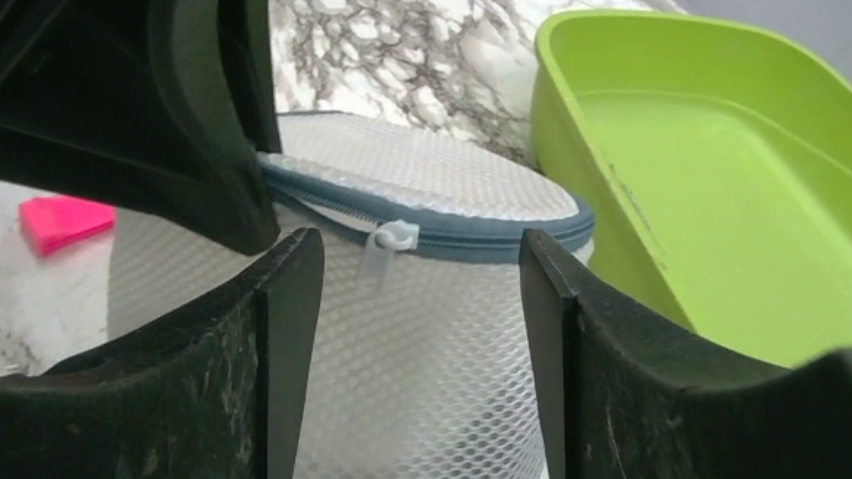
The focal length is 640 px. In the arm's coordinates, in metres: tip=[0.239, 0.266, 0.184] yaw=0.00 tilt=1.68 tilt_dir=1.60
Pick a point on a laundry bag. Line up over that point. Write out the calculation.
Laundry bag: pixel (422, 432)
Spot straight below the gripper: (403, 272)
Offset right in the picture ≈ 0.017 m
Offset up in the picture ≈ -0.019 m
Picture right, in the arm's axes = (cos(yaw), sin(yaw)) = (cos(0.00), sin(0.00)) = (1.000, 0.000)
Picture up, in the arm's axes = (-sin(yaw), cos(yaw)) = (0.000, 1.000)
Move = offset right × picture right + offset up × picture up = 0.017 × (1.000, 0.000) + (-0.019) × (0.000, 1.000) = (0.017, -0.019) m
New position = tip + move = (0.239, 0.266) + (0.017, -0.019) = (0.256, 0.247) m
Distance to move = √(0.017² + (-0.019)²) = 0.025 m
Lined up already (within 0.02 m)? 0.025 ≥ 0.02, so no
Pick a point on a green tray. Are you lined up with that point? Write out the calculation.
Green tray: pixel (791, 231)
Spot straight below the gripper: (403, 272)
Offset right in the picture ≈ 0.324 m
Offset up in the picture ≈ 0.203 m
Picture right, in the arm's axes = (cos(yaw), sin(yaw)) = (cos(0.00), sin(0.00)) = (1.000, 0.000)
Picture up, in the arm's axes = (-sin(yaw), cos(yaw)) = (0.000, 1.000)
Move = offset right × picture right + offset up × picture up = 0.324 × (1.000, 0.000) + 0.203 × (0.000, 1.000) = (0.324, 0.203) m
New position = tip + move = (0.239, 0.266) + (0.324, 0.203) = (0.563, 0.469) m
Distance to move = √(0.324² + 0.203²) = 0.382 m
Lined up (within 0.02 m)? 0.382 ≥ 0.02, so no
